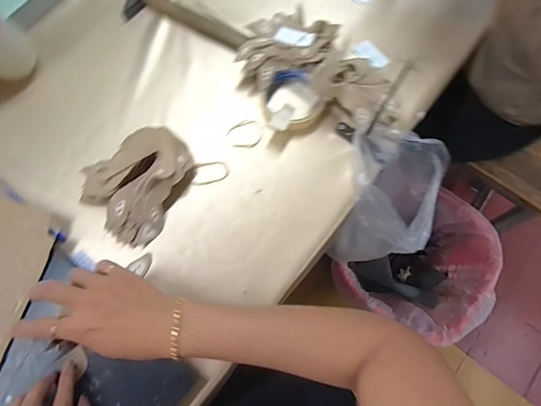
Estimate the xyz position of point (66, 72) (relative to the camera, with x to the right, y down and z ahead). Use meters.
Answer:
(-0.294, -0.189, 0.531)

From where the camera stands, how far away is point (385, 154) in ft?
1.639

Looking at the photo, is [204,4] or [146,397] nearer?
[146,397]

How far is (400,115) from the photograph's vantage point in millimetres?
514

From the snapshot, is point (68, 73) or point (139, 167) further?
point (68, 73)

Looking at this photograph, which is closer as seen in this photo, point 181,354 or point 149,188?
point 181,354

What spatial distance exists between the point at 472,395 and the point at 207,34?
1.193 metres

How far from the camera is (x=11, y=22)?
511mm

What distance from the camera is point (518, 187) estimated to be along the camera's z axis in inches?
28.85

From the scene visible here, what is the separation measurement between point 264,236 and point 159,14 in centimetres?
37.3

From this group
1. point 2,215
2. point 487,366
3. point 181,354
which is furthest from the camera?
point 487,366

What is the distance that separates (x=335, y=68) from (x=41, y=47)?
0.421m

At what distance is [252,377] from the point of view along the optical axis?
46.2 cm

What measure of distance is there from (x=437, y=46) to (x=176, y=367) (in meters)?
0.574

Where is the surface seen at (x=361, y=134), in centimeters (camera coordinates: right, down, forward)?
(11.8, -9.0, 48.2)

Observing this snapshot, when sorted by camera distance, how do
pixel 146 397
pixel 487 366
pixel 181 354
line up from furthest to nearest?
pixel 487 366 > pixel 146 397 > pixel 181 354

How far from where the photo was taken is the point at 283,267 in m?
0.465

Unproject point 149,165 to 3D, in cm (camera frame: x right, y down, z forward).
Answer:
(-15.7, -4.9, 47.5)

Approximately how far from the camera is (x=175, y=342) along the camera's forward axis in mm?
330

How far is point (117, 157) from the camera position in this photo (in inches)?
18.39

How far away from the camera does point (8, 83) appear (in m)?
0.511

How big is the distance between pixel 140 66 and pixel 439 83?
436 millimetres

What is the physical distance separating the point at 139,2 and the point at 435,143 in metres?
0.481
